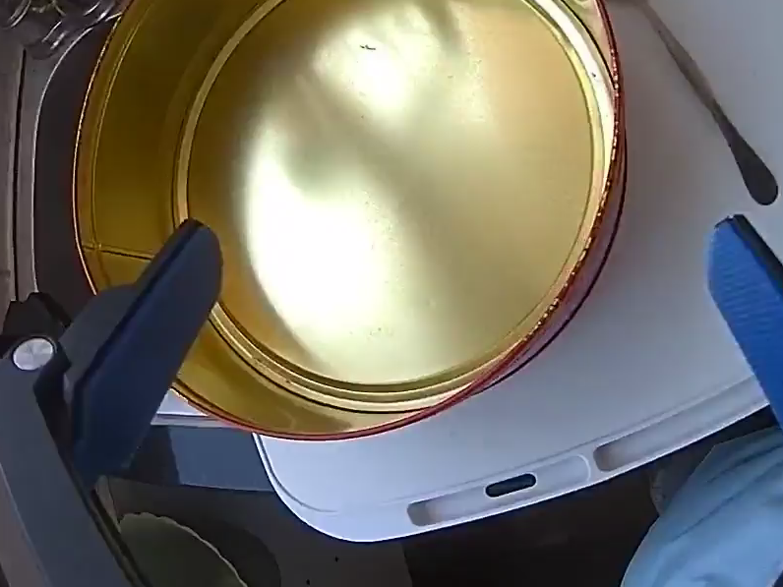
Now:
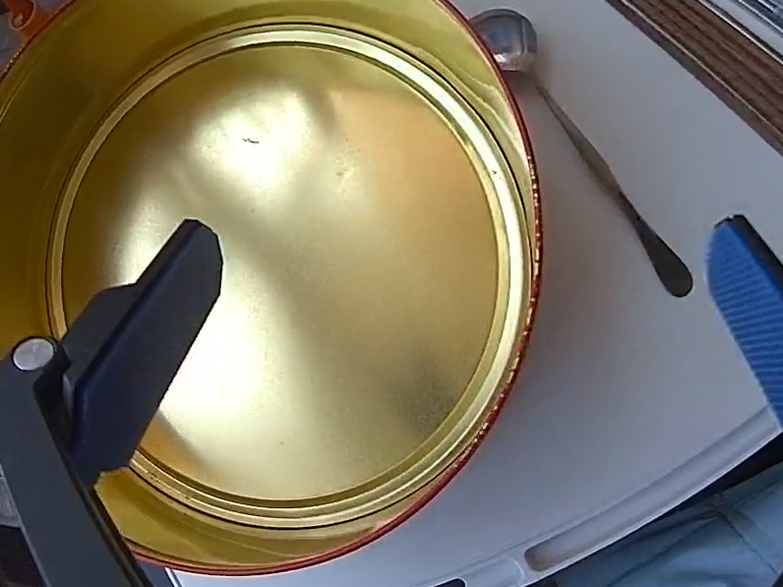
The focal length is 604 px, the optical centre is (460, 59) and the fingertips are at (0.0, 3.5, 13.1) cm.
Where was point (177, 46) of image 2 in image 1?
out of view
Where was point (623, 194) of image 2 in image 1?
[717, 103]
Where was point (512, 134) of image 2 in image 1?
[605, 40]
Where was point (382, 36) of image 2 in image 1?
out of view
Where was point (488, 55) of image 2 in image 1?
out of view
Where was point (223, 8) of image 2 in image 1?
out of view
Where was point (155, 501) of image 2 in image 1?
[256, 384]
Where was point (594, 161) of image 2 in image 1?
[690, 70]
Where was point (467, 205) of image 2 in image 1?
[568, 106]
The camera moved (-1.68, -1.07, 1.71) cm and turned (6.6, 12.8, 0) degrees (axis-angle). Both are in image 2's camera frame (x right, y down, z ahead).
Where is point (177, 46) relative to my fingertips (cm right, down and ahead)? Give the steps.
Same point in image 1: out of view, so can't triangulate
Depth ≈ 31.8 cm
Right of the camera ≈ -16.2 cm
Down from the camera ≈ -0.7 cm
From the fingertips = (right, down, depth) - fingertips = (-16.2, -0.7, 31.8) - (0.0, 3.5, 13.1) = (-16.2, -4.2, 18.7) cm
If I closed now, would that point be between the fingertips? no
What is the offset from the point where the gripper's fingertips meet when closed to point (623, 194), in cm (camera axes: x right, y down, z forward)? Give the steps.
Same point in image 1: (717, 103)
Lens distortion: too large to triangulate
Depth ≈ 27.7 cm
Right of the camera ≈ 7.8 cm
Down from the camera ≈ 6.5 cm
From the fingertips = (right, down, depth) - fingertips = (7.8, 6.5, 27.7) - (0.0, 3.5, 13.1) = (7.8, 3.0, 14.6) cm
If I closed now, would that point be between the fingertips? no
